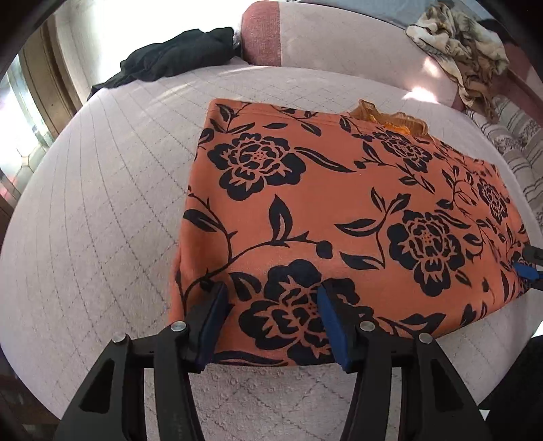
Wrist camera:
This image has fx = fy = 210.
Input: Need to know how much deeper the crumpled yellow-orange cloth at 390,117 is than the surface at 383,185. Answer in cm.
Output: 8.3cm
Input: From where this photo was taken, how far away is the orange floral garment at 343,217 (cm)?
Output: 14.0cm
Input: How far away from the viewer does the quilted bed at 102,204 sit (cm)?
Output: 16.8cm
Input: Give the depth of the surface at 184,359 relative to the camera. Answer in cm.
Output: 6.2cm
Input: The surface at 393,168: less than 9cm from camera?
Output: No
Input: Need the farther of the surface at 320,58 and the surface at 434,320 from the camera.
Output: The surface at 320,58
